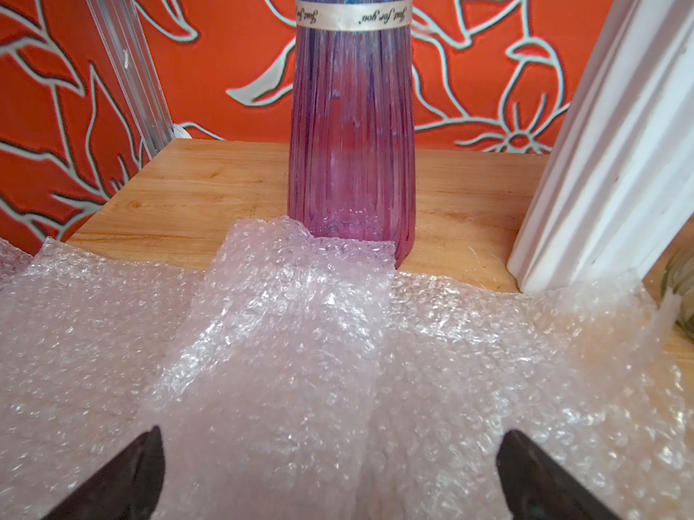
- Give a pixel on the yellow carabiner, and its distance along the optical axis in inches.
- no yellow carabiner in view
- Sideways move to line up with the purple vase seen at (350, 126), please.
- right 0.4 inches
- At which pixel can you see a white vase, and how far away, in inches?
- (643, 126), 6.3 inches
